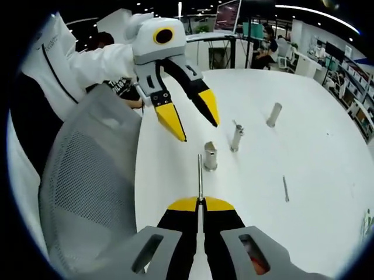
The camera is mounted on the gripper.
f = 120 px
How far away from the viewer does the surface at (x=128, y=212) sit (cm)?
20.2 centimeters

Distance from the surface at (x=108, y=109) to the surface at (x=280, y=227) (cm)?
44.2 centimeters

Determine whether the surface at (x=280, y=227) is positioned at a distance of less than 6 centimeters from the camera.
no

please estimate depth for the surface at (x=108, y=109)
(in cm)
24.2 centimeters

Please report the distance between the lens and the surface at (x=120, y=178). (in cm)
22.5 centimeters

Along the viewing direction, how far away is the surface at (x=250, y=54) (cm)?
155.6 centimeters

The surface at (x=128, y=212) and the surface at (x=120, y=178): distance (cm)?
7.7 centimeters

Please tell me whether the surface at (x=191, y=208) or the surface at (x=283, y=222) is farther from the camera.
the surface at (x=283, y=222)

